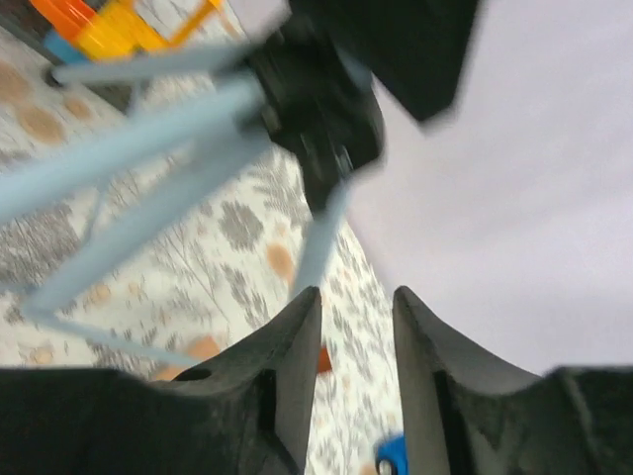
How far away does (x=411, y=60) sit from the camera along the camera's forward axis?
116 millimetres

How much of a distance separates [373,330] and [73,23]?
0.452m

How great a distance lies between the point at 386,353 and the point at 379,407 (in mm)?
80

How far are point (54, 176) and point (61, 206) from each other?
0.253 meters

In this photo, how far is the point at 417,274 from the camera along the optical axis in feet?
2.030

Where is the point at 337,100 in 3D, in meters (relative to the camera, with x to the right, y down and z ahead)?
(0.007, -0.040, 0.127)

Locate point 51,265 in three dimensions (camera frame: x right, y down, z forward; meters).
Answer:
(-0.185, 0.020, 0.317)

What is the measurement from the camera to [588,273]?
0.502 metres

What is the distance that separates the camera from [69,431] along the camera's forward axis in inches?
1.28

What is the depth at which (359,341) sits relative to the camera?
0.541 m

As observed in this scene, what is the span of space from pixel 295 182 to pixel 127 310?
0.299 metres

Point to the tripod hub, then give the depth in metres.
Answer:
[320,109], 0.126 metres

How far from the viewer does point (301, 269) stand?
0.192 m

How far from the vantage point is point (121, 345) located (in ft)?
1.075

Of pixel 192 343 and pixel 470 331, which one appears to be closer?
pixel 192 343

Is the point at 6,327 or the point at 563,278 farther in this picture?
the point at 563,278

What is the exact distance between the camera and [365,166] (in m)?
0.151
